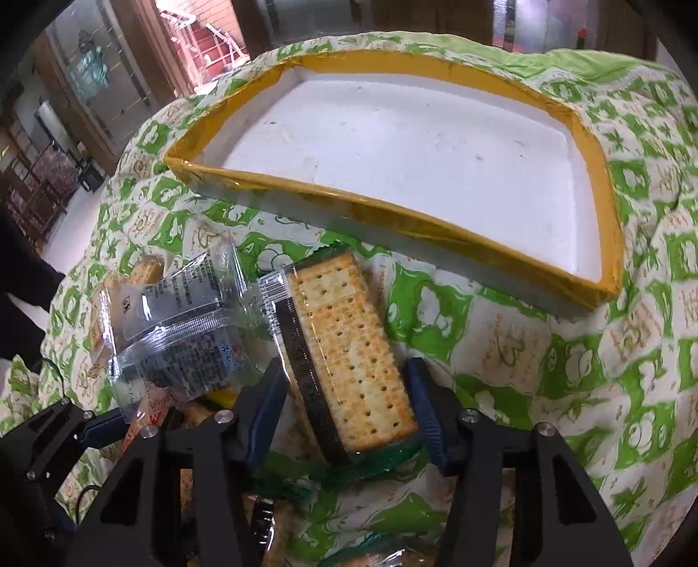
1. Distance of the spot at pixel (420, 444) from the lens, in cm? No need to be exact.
10 centimetres
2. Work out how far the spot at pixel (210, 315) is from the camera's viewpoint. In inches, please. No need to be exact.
4 inches
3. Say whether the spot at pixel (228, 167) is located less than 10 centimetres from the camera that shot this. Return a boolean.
False
